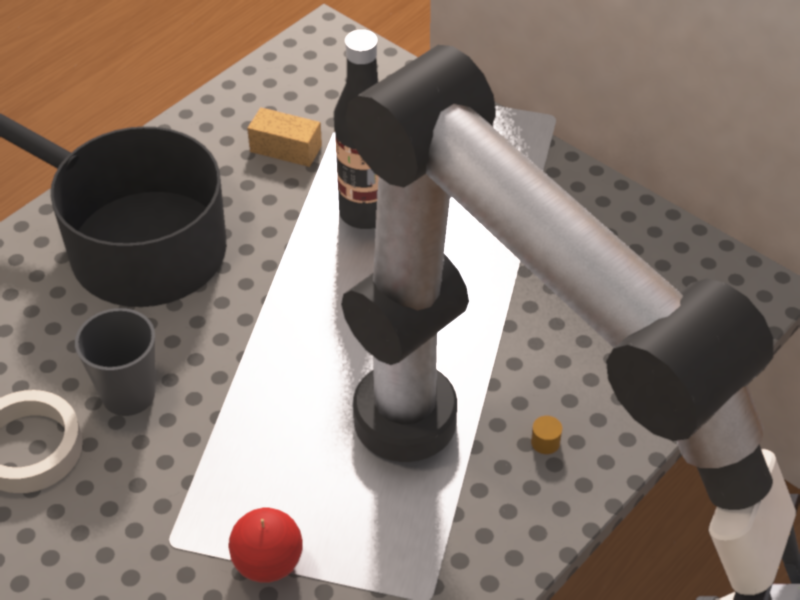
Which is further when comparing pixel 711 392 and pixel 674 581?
pixel 674 581

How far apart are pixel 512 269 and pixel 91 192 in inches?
17.84

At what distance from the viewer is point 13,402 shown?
1345 millimetres

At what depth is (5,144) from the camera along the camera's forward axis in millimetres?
2531

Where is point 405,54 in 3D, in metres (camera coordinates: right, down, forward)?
(0.007, -0.294, 1.711)

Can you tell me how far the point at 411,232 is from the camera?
1109mm

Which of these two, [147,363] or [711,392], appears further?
[147,363]

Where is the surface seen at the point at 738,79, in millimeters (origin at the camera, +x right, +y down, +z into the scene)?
(398, -259, 1679)

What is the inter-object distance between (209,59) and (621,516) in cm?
161.9

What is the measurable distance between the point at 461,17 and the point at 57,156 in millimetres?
704

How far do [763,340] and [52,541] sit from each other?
26.55 inches

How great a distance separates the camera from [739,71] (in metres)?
1.671

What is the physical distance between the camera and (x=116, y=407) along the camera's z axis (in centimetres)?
135.2

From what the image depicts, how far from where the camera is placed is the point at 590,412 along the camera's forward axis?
1.366m

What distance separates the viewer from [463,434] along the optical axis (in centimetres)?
134.8

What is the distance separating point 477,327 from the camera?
1.433 metres

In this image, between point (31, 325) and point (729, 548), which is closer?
point (729, 548)
